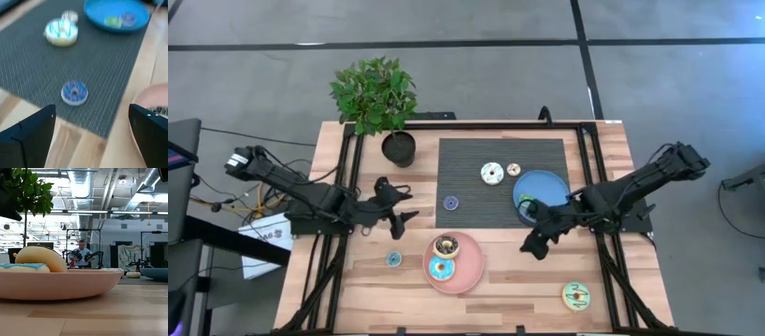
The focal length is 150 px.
The small purple-blue donut at (74,91) right of the gripper?
(A) Yes
(B) No
(B)
Would a 8 cm advance of the TCP along its approach vector fall short of the small purple-blue donut at (74,91)?
(A) Yes
(B) No
(A)
